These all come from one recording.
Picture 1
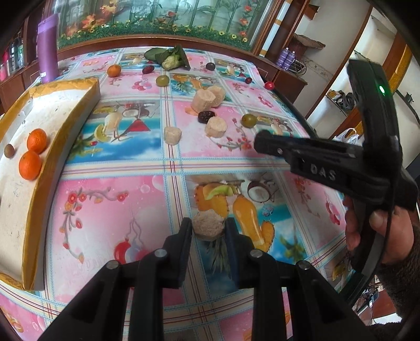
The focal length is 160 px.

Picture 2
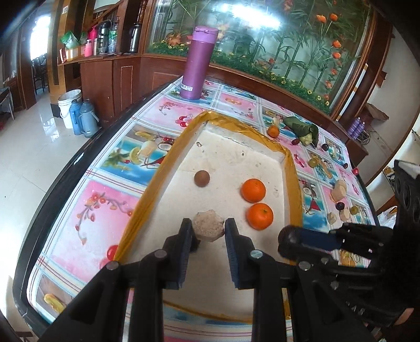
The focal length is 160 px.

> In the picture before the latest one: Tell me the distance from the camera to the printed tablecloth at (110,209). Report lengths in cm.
About 12.7 cm.
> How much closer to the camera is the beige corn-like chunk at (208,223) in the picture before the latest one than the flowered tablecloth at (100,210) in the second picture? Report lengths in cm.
5.3 cm.
